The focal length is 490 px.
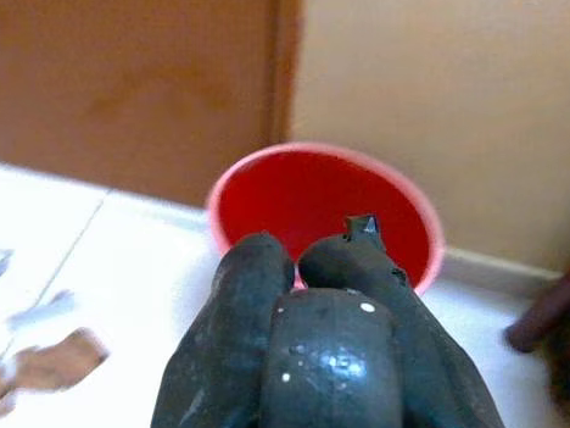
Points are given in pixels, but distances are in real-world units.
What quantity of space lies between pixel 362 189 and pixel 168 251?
38.4cm

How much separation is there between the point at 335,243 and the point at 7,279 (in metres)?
0.896

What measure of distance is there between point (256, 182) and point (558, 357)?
0.555 metres

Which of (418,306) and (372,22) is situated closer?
(418,306)

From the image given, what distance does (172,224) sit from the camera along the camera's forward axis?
0.935 meters

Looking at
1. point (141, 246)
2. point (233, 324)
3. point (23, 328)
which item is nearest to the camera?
point (233, 324)

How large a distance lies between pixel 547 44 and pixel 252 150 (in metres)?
0.440

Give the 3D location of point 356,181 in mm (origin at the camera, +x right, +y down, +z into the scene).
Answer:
(102, -47, 717)

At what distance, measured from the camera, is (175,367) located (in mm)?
64

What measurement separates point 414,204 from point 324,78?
0.212 m

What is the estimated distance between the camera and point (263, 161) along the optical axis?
702 mm

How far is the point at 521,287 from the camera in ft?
2.876

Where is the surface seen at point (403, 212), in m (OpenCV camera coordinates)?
(0.163, -0.001, 0.689)

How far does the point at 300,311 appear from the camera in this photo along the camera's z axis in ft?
0.197

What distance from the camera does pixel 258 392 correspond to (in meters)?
0.058

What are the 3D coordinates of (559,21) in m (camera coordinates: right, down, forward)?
(0.303, -0.213, 0.560)

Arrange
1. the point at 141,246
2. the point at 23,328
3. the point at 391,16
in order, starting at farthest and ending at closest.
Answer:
the point at 141,246
the point at 23,328
the point at 391,16

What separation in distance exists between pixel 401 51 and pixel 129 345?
23.36 inches

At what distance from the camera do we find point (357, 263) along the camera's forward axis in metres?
0.083

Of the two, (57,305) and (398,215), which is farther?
(57,305)

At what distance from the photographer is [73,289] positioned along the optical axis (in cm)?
83.6

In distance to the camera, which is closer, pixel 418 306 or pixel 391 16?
pixel 418 306

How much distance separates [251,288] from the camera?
6.8 cm
